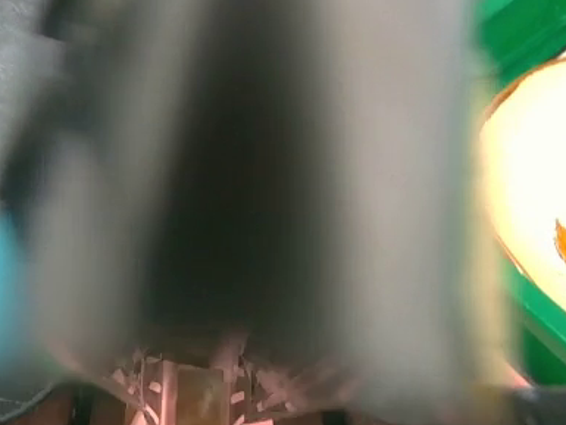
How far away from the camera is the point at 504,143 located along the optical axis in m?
0.311

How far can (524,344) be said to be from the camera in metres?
0.267

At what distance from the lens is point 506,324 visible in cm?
26.3

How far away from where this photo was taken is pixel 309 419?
0.086 metres

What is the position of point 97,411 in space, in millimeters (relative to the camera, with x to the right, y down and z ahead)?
(-31, 33, 92)

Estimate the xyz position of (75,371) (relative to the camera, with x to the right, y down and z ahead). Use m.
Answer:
(-0.032, 0.025, 0.086)

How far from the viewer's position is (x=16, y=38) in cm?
37.2

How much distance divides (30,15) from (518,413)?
16.71 inches

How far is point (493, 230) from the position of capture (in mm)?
282

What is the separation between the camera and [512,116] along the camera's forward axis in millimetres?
317

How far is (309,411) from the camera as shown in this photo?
0.282 feet

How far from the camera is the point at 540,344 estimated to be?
0.845ft

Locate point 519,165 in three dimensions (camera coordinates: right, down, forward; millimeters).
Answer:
(120, -24, 311)
